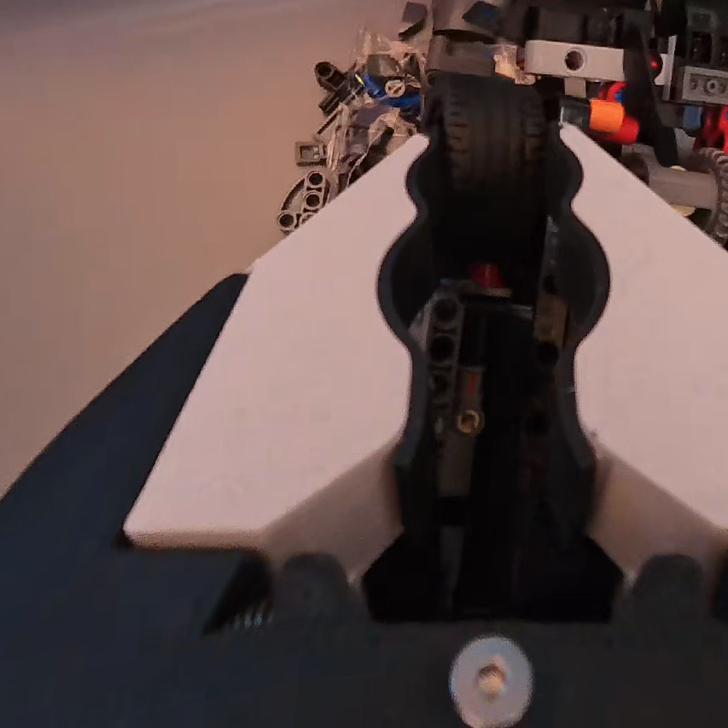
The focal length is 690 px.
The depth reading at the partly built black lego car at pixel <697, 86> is 145 mm.
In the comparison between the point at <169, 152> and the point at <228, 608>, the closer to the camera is the point at <228, 608>.
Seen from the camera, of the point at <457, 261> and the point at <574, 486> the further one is the point at <457, 261>.
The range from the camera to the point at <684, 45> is 144 mm.
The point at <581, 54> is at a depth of 145 mm.
